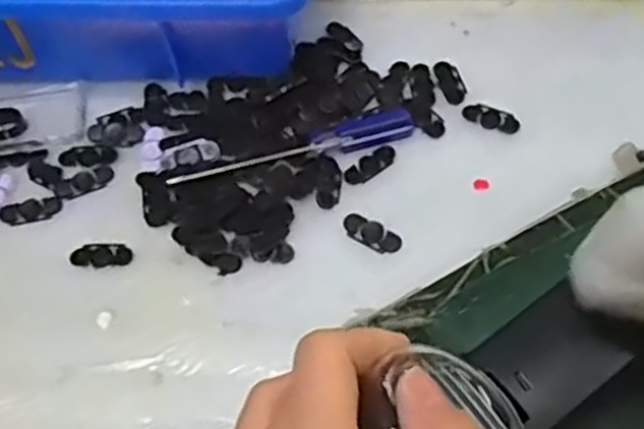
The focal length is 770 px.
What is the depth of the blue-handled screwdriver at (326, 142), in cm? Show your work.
Edges: (164, 182), (413, 120)
Actual size parallel to the image plane ≈ 12.8 cm
Size in the image = √((413 - 164)² + (182 - 120)²) = 257 px
Distance from the camera = focal length × actual size / size in the image = 770 × 12.8 / 257 = 38.4 cm
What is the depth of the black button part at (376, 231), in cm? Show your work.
Edges: (343, 219), (400, 248)
Actual size parallel to the image plane ≈ 3.0 cm
Size in the image = √((400 - 343)² + (248 - 219)²) = 64 px
Distance from the camera = focal length × actual size / size in the image = 770 × 3.0 / 64 = 36.1 cm
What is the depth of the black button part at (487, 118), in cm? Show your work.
Edges: (462, 109), (520, 127)
Actual size parallel to the image plane ≈ 3.1 cm
Size in the image = √((520 - 462)² + (127 - 109)²) = 61 px
Distance from the camera = focal length × actual size / size in the image = 770 × 3.1 / 61 = 39.1 cm
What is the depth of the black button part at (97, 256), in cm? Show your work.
Edges: (69, 255), (133, 255)
Actual size parallel to the image plane ≈ 3.0 cm
Size in the image = 133 - 69 = 64 px
Distance from the camera = focal length × actual size / size in the image = 770 × 3.0 / 64 = 36.1 cm
